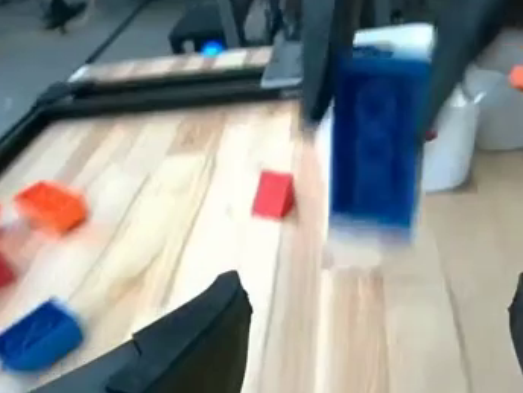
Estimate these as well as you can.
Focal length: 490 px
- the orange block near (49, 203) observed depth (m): 0.43
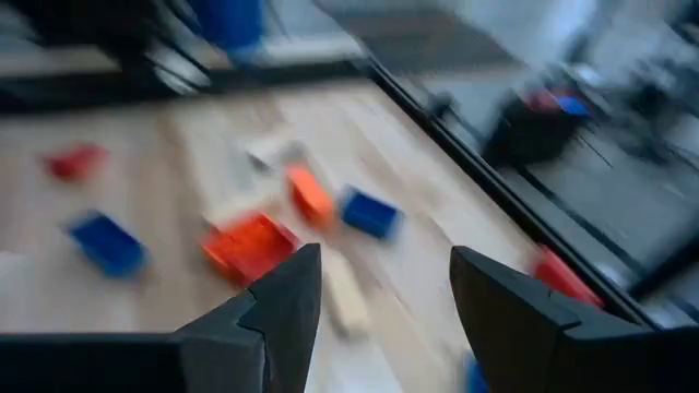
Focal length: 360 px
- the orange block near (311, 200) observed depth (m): 0.36
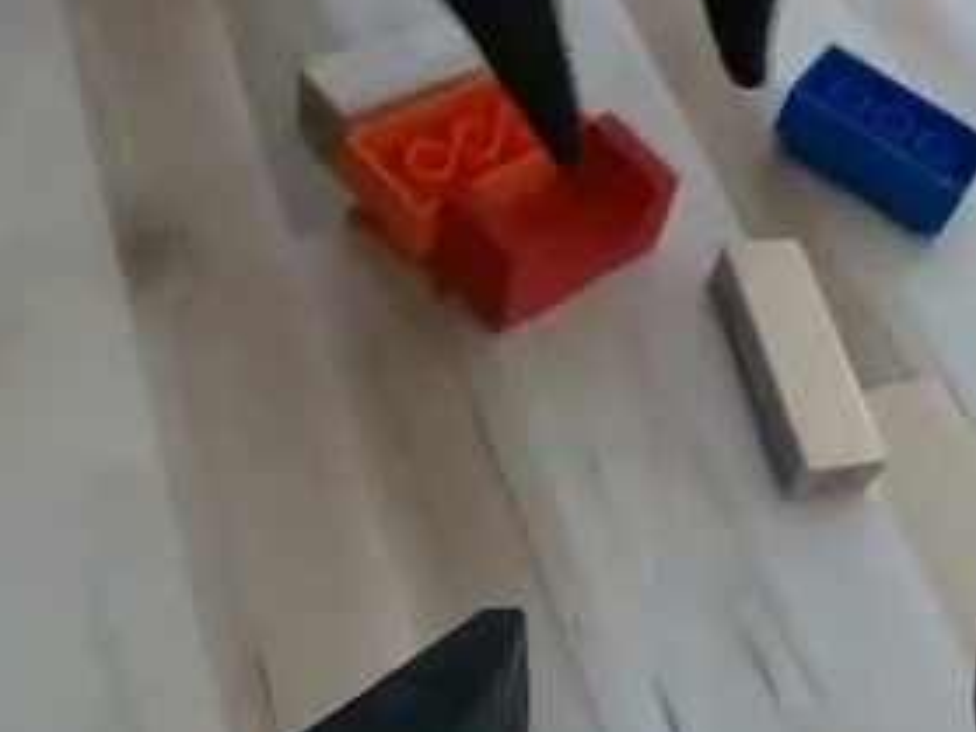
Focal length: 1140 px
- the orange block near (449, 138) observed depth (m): 0.32
